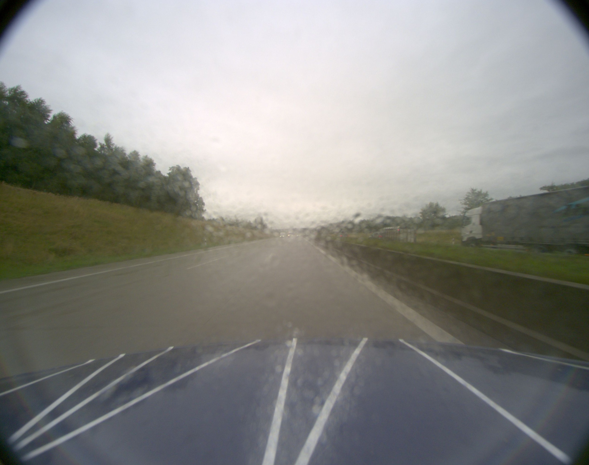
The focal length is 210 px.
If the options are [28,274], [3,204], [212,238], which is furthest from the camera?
[212,238]

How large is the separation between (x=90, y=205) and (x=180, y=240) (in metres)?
11.9

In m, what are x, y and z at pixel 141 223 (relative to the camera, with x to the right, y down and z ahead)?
(-19.80, -1.40, 26.52)

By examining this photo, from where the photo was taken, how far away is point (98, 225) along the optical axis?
68.3 feet

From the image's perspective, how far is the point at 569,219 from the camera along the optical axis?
1143cm

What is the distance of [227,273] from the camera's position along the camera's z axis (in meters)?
8.89

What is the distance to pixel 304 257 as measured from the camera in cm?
1370

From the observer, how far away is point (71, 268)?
11155mm

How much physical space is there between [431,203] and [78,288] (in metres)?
76.6

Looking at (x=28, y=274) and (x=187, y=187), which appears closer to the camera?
(x=28, y=274)

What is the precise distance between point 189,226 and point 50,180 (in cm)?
1859

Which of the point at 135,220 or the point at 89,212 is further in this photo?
the point at 135,220

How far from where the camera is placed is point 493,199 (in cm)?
4447

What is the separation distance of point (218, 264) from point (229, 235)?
40940 millimetres

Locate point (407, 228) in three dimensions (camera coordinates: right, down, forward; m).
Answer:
(11.77, -0.64, 21.70)

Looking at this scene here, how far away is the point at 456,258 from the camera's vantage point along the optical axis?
605cm

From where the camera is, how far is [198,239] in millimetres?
33222

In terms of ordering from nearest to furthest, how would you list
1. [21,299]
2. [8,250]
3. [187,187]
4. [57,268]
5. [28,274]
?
[21,299]
[28,274]
[57,268]
[8,250]
[187,187]

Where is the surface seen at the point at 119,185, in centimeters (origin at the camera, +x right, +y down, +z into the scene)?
(-3233, -899, 3795)

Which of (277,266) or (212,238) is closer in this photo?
(277,266)

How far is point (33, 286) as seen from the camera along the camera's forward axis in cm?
767

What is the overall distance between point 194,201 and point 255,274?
74473 mm

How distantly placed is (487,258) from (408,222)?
274ft
